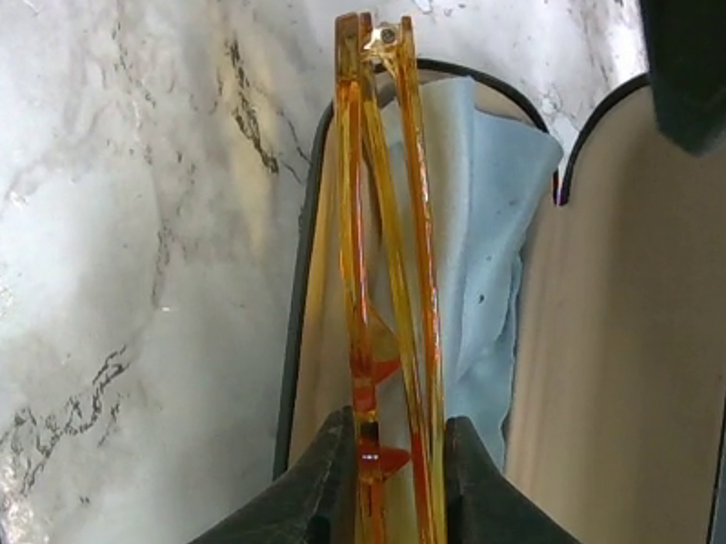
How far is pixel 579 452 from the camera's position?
14.8 cm

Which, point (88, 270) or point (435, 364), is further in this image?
point (88, 270)

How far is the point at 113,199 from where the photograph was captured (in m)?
0.164

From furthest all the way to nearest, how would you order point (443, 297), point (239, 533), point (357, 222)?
point (443, 297) > point (357, 222) > point (239, 533)

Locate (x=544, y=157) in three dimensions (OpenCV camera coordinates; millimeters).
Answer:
(41, -26, 160)

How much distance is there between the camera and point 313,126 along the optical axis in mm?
177

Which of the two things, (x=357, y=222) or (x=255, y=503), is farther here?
(x=357, y=222)

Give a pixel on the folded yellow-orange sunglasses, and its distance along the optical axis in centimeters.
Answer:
(388, 262), 13.7 centimeters

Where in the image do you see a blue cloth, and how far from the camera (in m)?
(479, 244), 0.164 m

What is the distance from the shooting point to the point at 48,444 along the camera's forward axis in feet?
0.521

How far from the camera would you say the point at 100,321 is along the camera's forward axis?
163 millimetres

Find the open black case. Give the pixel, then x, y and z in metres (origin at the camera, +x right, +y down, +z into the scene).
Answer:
(634, 317), at (0.055, 0.009, 0.140)

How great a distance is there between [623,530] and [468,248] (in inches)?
2.69

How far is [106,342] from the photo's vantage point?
0.163m

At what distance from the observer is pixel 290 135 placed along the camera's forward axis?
17.5 cm

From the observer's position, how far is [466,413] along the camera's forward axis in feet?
0.559

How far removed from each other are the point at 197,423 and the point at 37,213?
0.056 m

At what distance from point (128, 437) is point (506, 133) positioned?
0.357 ft

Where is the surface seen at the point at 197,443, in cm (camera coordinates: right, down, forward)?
(-3.8, 4.0, 16.7)

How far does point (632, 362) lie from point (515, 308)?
3.7 centimetres
